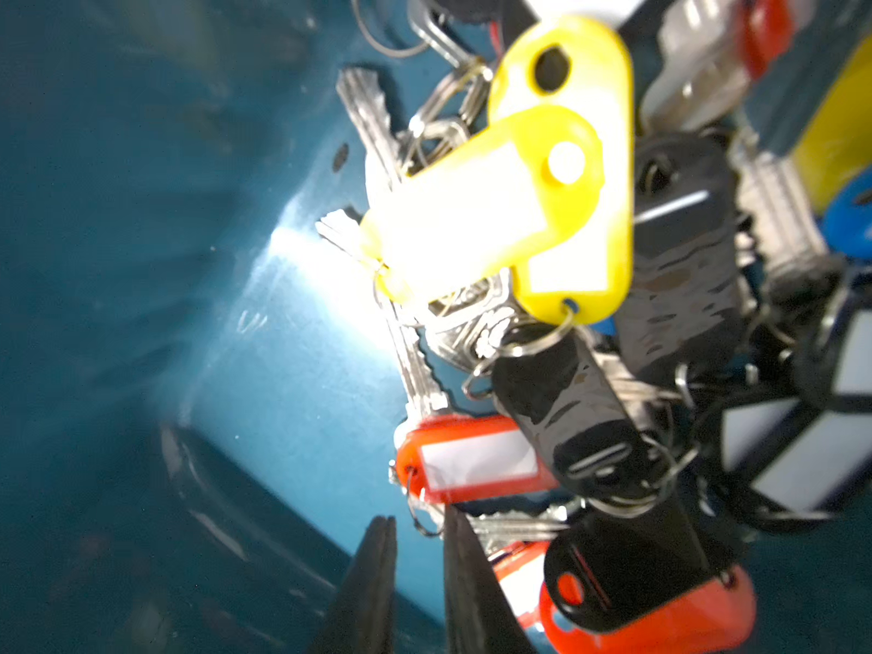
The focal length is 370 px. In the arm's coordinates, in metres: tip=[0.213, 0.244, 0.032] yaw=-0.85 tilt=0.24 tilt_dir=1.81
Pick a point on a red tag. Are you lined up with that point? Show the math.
Red tag: pixel (472, 458)
Where the gripper would land: (431, 502)
Gap right in the picture ≈ 0.011 m
Gap up in the picture ≈ 0.016 m
Picture right, in the arm's axes = (cos(yaw), sin(yaw)) = (cos(-0.85), sin(-0.85)) = (0.660, -0.751)
Picture up, in the arm's axes = (-sin(yaw), cos(yaw)) = (0.751, 0.660)
Move = gap right · picture right + gap up · picture up = 0.011 · (0.660, -0.751) + 0.016 · (0.751, 0.660) = (0.019, 0.002) m
Goal = tip + move = (0.213, 0.244) + (0.019, 0.002) = (0.232, 0.246) m
Distance to move = √(0.019² + 0.002²) = 0.019 m
Lined up (within 0.02 m)? 0.019 < 0.02, so yes
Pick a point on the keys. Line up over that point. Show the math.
Keys: pixel (466, 334)
Where the gripper would land: (431, 502)
Gap right in the picture ≈ 0.008 m
Gap up in the picture ≈ 0.048 m
Picture right, in the arm's axes = (cos(yaw), sin(yaw)) = (cos(-0.85), sin(-0.85)) = (0.660, -0.751)
Picture up, in the arm's axes = (-sin(yaw), cos(yaw)) = (0.751, 0.660)
Move = gap right · picture right + gap up · picture up = 0.008 · (0.660, -0.751) + 0.048 · (0.751, 0.660) = (0.041, 0.026) m
Goal = tip + move = (0.213, 0.244) + (0.041, 0.026) = (0.254, 0.270) m
Distance to move = √(0.041² + 0.026²) = 0.049 m
Lined up already (within 0.02 m)? 0.049 ≥ 0.02, so no
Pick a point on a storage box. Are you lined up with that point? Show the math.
Storage box: pixel (74, 227)
Where the gripper would land: (431, 502)
Gap right in the picture ≈ -0.047 m
Gap up in the picture ≈ 0.074 m
Picture right, in the arm's axes = (cos(yaw), sin(yaw)) = (cos(-0.85), sin(-0.85)) = (0.660, -0.751)
Picture up, in the arm's axes = (-sin(yaw), cos(yaw)) = (0.751, 0.660)
Move = gap right · picture right + gap up · picture up = -0.047 · (0.660, -0.751) + 0.074 · (0.751, 0.660) = (0.025, 0.084) m
Goal = tip + move = (0.213, 0.244) + (0.025, 0.084) = (0.238, 0.328) m
Distance to move = √(0.025² + 0.084²) = 0.088 m
Lined up (within 0.02 m)? 0.088 ≥ 0.02, so no
